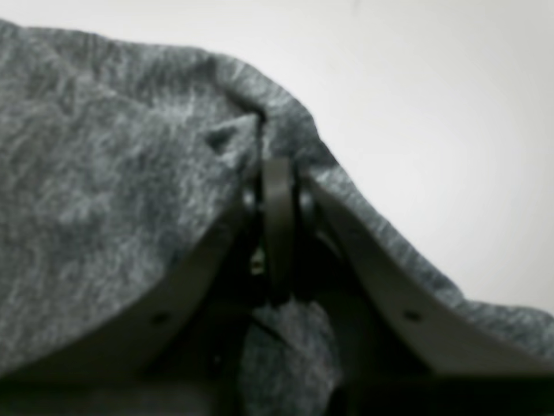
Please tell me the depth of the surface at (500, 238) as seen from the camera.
12.0 centimetres.
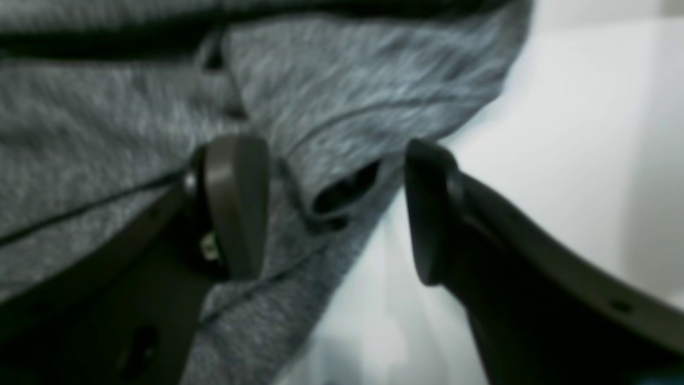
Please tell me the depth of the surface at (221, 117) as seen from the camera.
13.4 centimetres.
